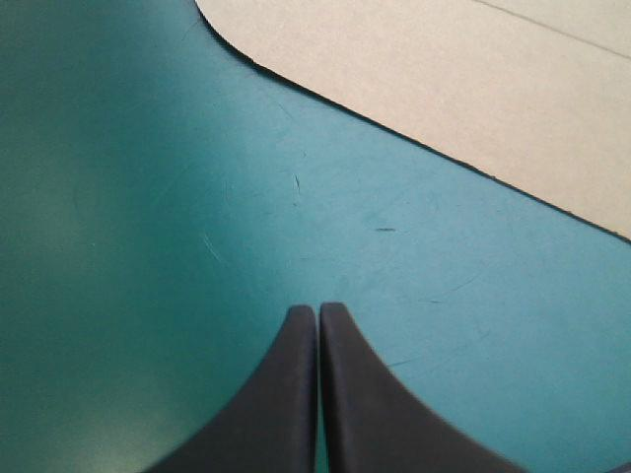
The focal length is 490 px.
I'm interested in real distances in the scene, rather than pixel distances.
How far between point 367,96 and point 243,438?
0.196 meters

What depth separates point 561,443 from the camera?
0.189 m

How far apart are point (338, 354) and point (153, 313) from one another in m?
0.148

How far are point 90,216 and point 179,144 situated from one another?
5.4 centimetres

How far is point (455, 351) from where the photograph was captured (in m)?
0.202

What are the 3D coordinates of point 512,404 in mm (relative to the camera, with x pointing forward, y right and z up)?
(195, 79, -76)

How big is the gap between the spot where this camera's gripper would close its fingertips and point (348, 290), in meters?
0.094

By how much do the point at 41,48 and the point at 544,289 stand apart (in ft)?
0.900

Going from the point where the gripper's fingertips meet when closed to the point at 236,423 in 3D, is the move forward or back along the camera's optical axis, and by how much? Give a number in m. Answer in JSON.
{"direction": "back", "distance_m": 0.050}

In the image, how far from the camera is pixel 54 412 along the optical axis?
0.687ft

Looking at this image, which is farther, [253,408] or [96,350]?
[96,350]

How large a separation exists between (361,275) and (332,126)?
0.073 m

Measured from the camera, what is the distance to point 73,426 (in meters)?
0.207

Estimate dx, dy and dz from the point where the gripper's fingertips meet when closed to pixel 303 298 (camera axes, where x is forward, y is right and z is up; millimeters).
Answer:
(93, -6, -6)

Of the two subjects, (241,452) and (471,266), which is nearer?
(241,452)

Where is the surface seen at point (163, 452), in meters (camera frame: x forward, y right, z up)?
(0.201, -0.061, -0.098)

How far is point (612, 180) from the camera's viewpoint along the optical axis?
8.50 inches

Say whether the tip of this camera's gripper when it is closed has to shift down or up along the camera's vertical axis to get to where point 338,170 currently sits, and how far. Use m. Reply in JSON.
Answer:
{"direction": "up", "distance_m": 0.051}

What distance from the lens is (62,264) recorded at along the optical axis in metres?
0.227

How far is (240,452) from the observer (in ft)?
0.204

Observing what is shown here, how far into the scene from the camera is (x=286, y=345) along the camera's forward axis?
0.095 m

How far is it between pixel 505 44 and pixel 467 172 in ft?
0.228

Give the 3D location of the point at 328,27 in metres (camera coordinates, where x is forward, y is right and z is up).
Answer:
(0.251, 0.008, 0.095)

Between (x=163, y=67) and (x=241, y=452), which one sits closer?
(x=241, y=452)

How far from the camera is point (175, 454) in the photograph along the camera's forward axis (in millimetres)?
63
